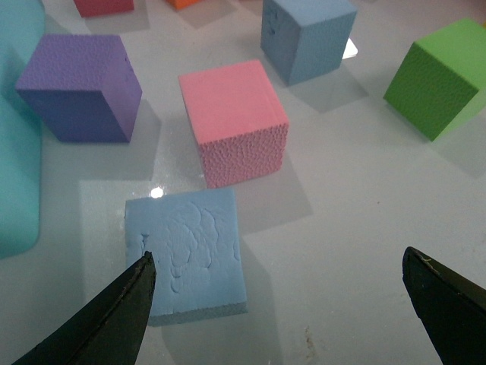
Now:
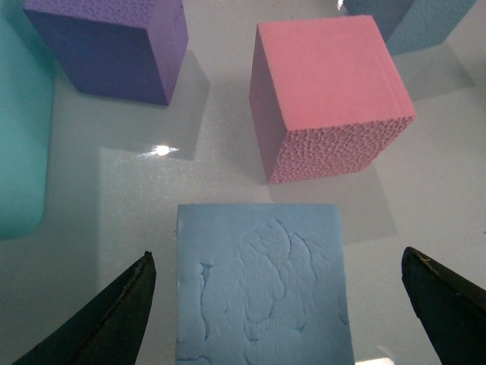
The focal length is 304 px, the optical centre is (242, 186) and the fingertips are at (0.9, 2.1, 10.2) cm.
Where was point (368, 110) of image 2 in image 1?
[255, 123]
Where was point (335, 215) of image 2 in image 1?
[231, 193]
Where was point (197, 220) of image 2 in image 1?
[138, 208]
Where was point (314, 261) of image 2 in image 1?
[217, 224]
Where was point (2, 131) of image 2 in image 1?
[5, 173]
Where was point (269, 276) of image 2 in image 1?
[187, 237]
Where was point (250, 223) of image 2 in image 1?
[173, 205]
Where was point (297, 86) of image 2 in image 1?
[205, 114]
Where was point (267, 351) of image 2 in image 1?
[186, 282]
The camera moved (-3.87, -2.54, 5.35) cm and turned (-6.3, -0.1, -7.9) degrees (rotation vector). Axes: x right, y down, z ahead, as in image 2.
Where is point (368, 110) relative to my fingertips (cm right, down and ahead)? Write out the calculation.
In image 1: (255, 123)
Lens distortion: small
With the camera's turn undone = (255, 123) rotated by (6.3, 0.1, 7.9) degrees = (267, 90)
Shift in x = 267 - 368 = -101 px
Pixels from centre = 267 - 242 = 25 px
Depth = (focal length * move right - pixels from centre * move ahead) / shift = (304 * (-3.87) - 25 * 5.35) / (-101) = (-1176.48 - 133.75) / (-101) = -1310.23 / (-101) = 13.0 cm
Right of the camera = (x - centre x) * depth / focal length = (368 - 242) * 13.0 / 304 = 5.4 cm
Down from the camera = (y - centre y) * depth / focal length = (110 - 186) * 13.0 / 304 = -3.2 cm
Offset = (right, down, depth) - fingertips = (5.4, -3.2, 13.0) - (0.9, 2.1, 10.2) = (4.5, -5.3, 2.8) cm
Would closing now pinch that exact spot? no
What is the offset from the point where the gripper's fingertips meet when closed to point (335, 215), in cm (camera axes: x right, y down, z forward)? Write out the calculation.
In image 1: (231, 193)
Lens distortion: small
With the camera's turn undone = (231, 193) rotated by (6.3, 0.1, 7.9) degrees = (233, 158)
Shift in x = 233 - 335 = -102 px
Pixels from centre = 233 - 242 = -9 px
Depth = (focal length * move right - pixels from centre * move ahead) / shift = (304 * (-3.87) - (-9) * 5.35) / (-102) = (-1176.48 - (-48.15)) / (-102) = -1128.33 / (-102) = 11.1 cm
Right of the camera = (x - centre x) * depth / focal length = (335 - 242) * 11.1 / 304 = 3.4 cm
Down from the camera = (y - centre y) * depth / focal length = (215 - 186) * 11.1 / 304 = 1.1 cm
Offset = (right, down, depth) - fingertips = (3.4, 1.1, 11.1) - (0.9, 2.1, 10.2) = (2.5, -1.0, 0.9) cm
Would closing now pinch that exact spot? maybe
